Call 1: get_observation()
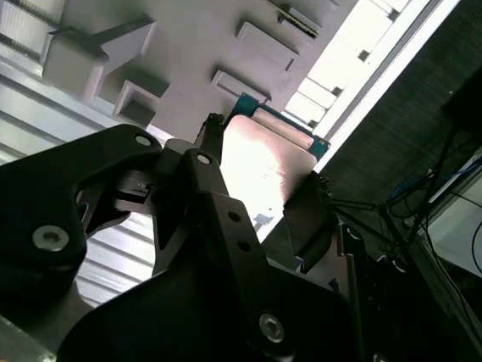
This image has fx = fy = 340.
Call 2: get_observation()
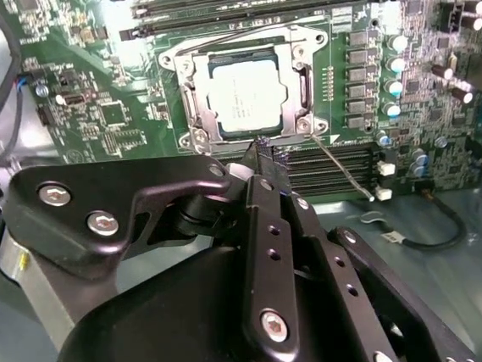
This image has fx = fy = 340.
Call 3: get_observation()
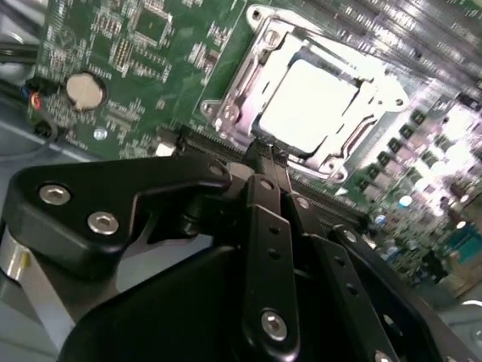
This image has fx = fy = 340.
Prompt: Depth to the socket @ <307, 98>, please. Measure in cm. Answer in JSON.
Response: {"value_cm": 18.4}

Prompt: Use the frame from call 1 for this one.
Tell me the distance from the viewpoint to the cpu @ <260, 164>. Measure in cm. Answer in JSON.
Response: {"value_cm": 14.6}

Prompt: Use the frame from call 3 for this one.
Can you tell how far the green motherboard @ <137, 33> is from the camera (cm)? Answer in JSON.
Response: {"value_cm": 17.6}

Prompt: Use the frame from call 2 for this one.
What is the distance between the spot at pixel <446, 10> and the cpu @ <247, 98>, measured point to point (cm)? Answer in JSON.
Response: {"value_cm": 12.0}

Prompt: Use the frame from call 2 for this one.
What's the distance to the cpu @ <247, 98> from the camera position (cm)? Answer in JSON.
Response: {"value_cm": 21.2}

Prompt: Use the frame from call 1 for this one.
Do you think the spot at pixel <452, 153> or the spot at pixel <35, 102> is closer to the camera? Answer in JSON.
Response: {"value": "spot at pixel <35, 102>"}

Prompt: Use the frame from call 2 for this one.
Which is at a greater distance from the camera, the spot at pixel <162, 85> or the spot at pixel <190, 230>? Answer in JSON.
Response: {"value": "spot at pixel <162, 85>"}

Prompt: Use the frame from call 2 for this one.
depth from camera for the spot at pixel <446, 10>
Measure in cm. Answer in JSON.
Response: {"value_cm": 18.7}

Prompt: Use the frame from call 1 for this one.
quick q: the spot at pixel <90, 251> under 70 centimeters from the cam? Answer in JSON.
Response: {"value": true}

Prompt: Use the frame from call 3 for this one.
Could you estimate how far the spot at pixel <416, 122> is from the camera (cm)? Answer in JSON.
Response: {"value_cm": 19.7}

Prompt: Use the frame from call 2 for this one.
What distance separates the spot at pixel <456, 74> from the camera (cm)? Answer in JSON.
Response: {"value_cm": 20.8}

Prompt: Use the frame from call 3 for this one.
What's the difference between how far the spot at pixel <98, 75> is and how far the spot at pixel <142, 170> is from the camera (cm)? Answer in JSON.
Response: {"value_cm": 9.4}

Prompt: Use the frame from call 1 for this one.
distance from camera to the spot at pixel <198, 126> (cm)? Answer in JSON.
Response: {"value_cm": 34.9}

